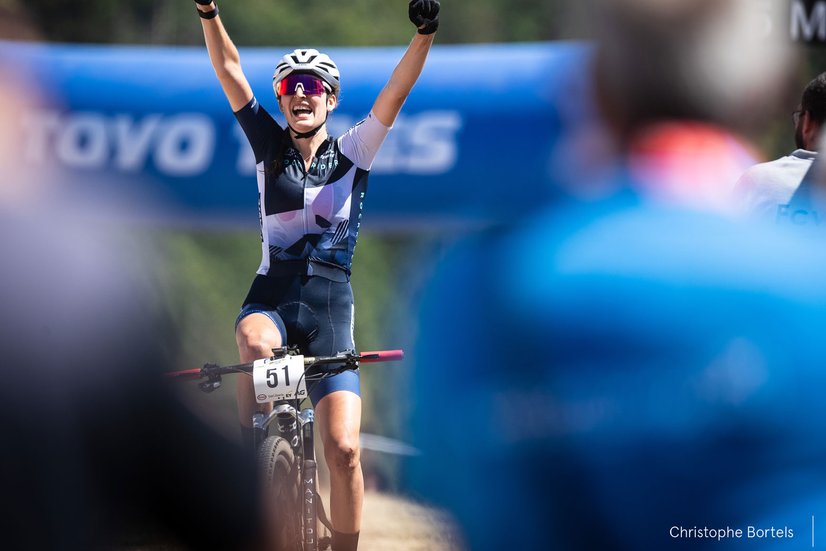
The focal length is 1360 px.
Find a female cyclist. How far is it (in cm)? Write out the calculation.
Pixel: (310, 227)
Edge pixels: (303, 51), (334, 548)
Span in pixels = √((334 − 303)² + (548 − 51)²) = 498 px
Physical span ≈ 158.5 cm
Depth = focal length × physical span ÷ span in pixels = 1360 × 158.5 ÷ 498 = 432.9 cm
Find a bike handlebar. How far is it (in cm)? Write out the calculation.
Pixel: (308, 363)
Edge pixels: (163, 375), (402, 354)
Span in pixels = √((402 − 163)² + (375 − 354)²) = 240 px
Physical span ≈ 75.4 cm
Depth = focal length × physical span ÷ span in pixels = 1360 × 75.4 ÷ 240 = 427.3 cm
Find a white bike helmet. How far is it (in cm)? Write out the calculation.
Pixel: (308, 67)
Edge pixels: (277, 64), (338, 70)
Span in pixels = √((338 − 277)² + (70 − 64)²) = 61 px
Physical span ≈ 19.4 cm
Depth = focal length × physical span ÷ span in pixels = 1360 × 19.4 ÷ 61 = 432.5 cm
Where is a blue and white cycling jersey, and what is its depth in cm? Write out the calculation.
Pixel: (308, 195)
Edge pixels: (256, 97), (312, 273)
Span in pixels = √((312 − 256)² + (273 − 97)²) = 185 px
Physical span ≈ 59.1 cm
Depth = focal length × physical span ÷ span in pixels = 1360 × 59.1 ÷ 185 = 434.5 cm
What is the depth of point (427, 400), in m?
2.85
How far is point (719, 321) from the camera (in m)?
2.69
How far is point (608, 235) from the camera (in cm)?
267.5
